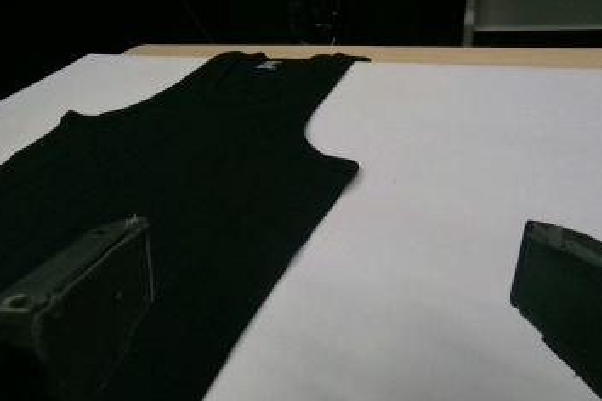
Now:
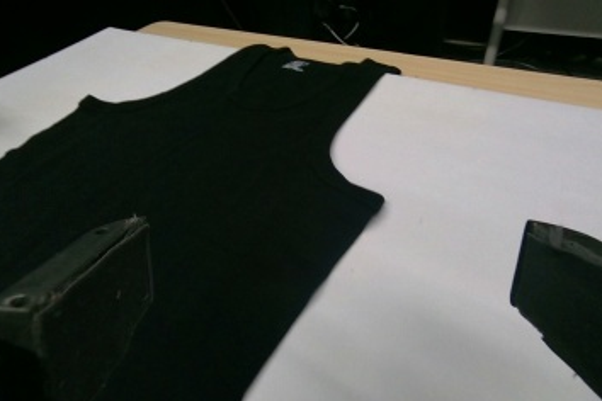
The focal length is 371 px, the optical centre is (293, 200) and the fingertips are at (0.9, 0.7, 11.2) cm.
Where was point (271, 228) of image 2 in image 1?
[250, 203]
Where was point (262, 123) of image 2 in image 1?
[238, 115]
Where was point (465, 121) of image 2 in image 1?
[434, 92]
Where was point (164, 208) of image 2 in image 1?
[145, 200]
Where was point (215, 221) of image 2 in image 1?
[195, 205]
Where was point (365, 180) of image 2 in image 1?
[340, 151]
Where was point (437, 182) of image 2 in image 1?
[410, 145]
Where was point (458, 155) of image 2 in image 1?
[429, 120]
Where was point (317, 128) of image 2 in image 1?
[291, 113]
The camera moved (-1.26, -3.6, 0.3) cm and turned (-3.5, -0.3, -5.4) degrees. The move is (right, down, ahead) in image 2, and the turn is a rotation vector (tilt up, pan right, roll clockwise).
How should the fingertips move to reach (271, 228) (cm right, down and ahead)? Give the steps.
In image 1: (250, 203)
Lens distortion: small
Without the rotation = (250, 203) rotated by (3.5, 0.3, 5.4) degrees = (253, 176)
Shift in y = 176 - 228 = -52 px
Pixels from centre = 176 - 200 = -24 px
Depth = (focal length × move down - pixels from centre × move ahead) / shift = (371 × (-3.6) - (-24) × 0.3) / (-52) = (-1335.6 - (-7.2)) / (-52) = -1328.4 / (-52) = 25.5 cm
Right of the camera = (x - centre x) × depth / focal length = (271 - 293) × 25.5 / 371 = -1.5 cm
Down from the camera = (y - centre y) × depth / focal length = (228 - 200) × 25.5 / 371 = 1.9 cm
From the fingertips = (right, down, depth) - fingertips = (-1.5, 1.9, 25.5) - (0.9, 0.7, 11.2) = (-2.4, 1.2, 14.3) cm
Would the fingertips close on that exact spot? no
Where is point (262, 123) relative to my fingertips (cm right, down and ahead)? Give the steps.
In image 1: (238, 115)
Lens distortion: small
Without the rotation = (238, 115) rotated by (3.5, 0.3, 5.4) degrees = (249, 86)
Shift in y = 86 - 123 = -37 px
Pixels from centre = 86 - 200 = -114 px
Depth = (focal length × move down - pixels from centre × move ahead) / shift = (371 × (-3.6) - (-114) × 0.3) / (-37) = (-1335.6 - (-34.2)) / (-37) = -1301.4 / (-37) = 35.2 cm
Right of the camera = (x - centre x) × depth / focal length = (262 - 293) × 35.2 / 371 = -2.9 cm
Down from the camera = (y - centre y) × depth / focal length = (123 - 200) × 35.2 / 371 = -7.3 cm
From the fingertips = (right, down, depth) - fingertips = (-2.9, -7.3, 35.2) - (0.9, 0.7, 11.2) = (-3.8, -8.0, 24.0) cm
Would the fingertips close on that exact spot? no
